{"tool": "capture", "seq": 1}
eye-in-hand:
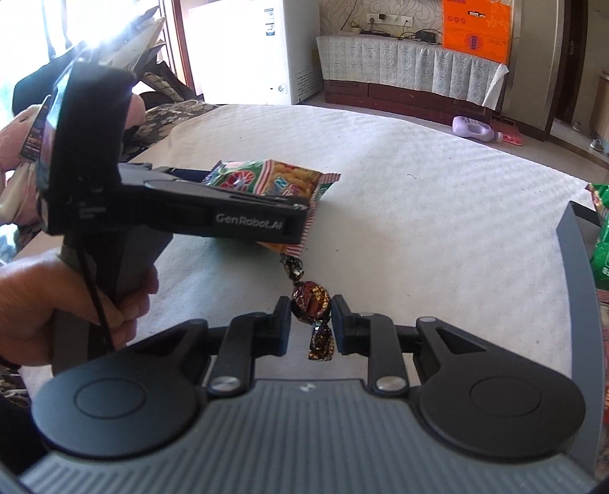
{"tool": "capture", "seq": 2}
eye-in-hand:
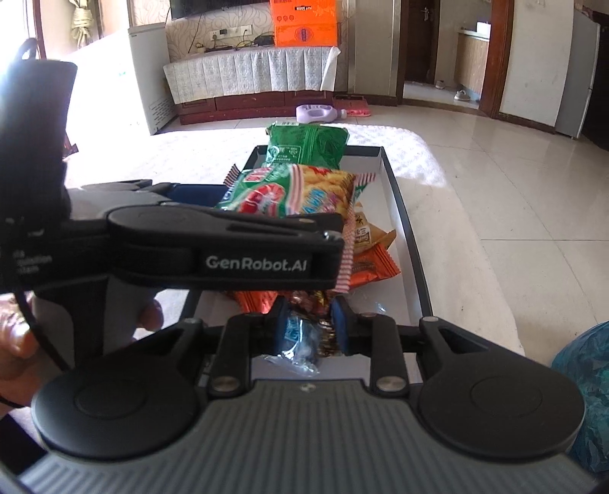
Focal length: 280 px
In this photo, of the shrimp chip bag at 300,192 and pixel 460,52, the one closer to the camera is the shrimp chip bag at 300,192.
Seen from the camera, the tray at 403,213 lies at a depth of 24.8 cm.
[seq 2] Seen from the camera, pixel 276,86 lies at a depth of 167.4 cm.
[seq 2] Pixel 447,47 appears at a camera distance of 260.1 cm.
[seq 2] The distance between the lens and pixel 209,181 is 37.3 cm.
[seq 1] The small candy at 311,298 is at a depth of 12.3 cm.
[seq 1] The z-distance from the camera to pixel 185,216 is 11.9 cm.
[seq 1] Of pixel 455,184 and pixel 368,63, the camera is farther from pixel 368,63.
